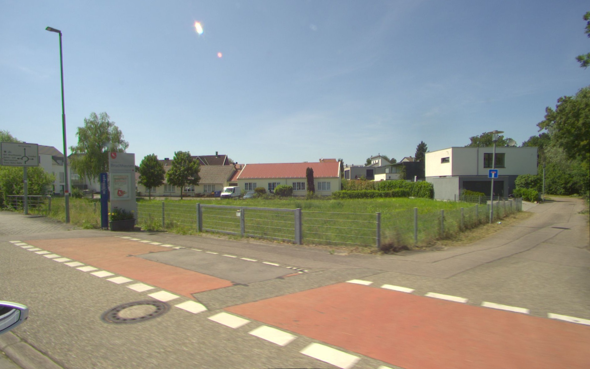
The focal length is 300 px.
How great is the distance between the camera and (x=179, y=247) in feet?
29.0

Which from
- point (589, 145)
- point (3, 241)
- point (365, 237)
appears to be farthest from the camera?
point (589, 145)

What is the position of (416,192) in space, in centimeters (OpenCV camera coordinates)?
(1759, 35, 4383)

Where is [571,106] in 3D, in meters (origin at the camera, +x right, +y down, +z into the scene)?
(16.74, -4.88, 18.27)

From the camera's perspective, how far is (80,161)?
46.6m

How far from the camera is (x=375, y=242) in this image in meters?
8.19

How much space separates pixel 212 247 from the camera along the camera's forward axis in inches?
347

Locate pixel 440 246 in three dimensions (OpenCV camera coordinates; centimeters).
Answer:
(484, 180, 1009)

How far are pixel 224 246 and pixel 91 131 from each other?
5170 cm

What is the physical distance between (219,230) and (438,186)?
116 ft

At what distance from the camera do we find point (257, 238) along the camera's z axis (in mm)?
10255

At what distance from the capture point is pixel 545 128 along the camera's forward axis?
1980 cm

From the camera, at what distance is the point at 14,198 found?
21.0 metres

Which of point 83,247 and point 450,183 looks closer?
point 83,247

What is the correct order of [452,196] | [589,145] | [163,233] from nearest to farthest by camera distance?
[163,233]
[589,145]
[452,196]

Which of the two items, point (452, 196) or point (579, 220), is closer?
point (579, 220)

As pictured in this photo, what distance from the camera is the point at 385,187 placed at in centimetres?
5360

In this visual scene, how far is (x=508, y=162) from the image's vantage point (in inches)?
1626

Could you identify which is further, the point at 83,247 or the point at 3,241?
the point at 3,241

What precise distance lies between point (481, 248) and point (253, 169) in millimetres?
57191

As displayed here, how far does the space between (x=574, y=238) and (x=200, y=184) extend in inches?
2377

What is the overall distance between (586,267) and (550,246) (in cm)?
340

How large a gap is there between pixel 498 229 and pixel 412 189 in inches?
1252
